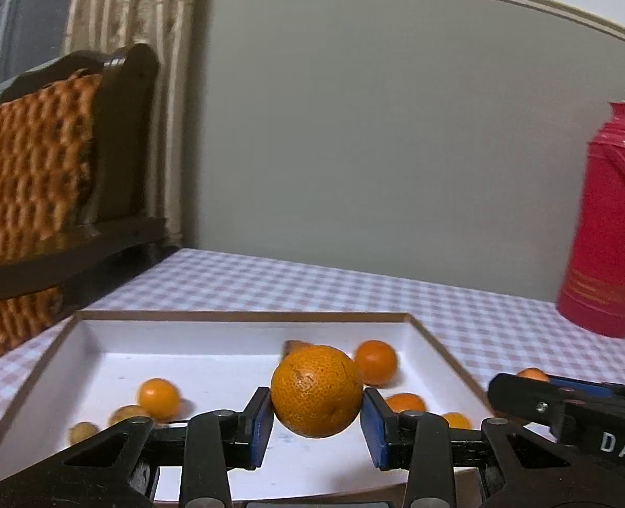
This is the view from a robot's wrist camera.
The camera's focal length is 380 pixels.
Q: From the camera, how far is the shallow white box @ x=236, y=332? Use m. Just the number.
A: 0.340
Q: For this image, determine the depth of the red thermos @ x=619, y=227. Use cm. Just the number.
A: 42.9
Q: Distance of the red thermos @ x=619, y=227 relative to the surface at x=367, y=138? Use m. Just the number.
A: 0.432
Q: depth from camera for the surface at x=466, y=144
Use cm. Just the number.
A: 59.3
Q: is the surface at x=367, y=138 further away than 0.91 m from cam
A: no
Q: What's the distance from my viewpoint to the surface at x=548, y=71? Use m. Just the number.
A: 0.525
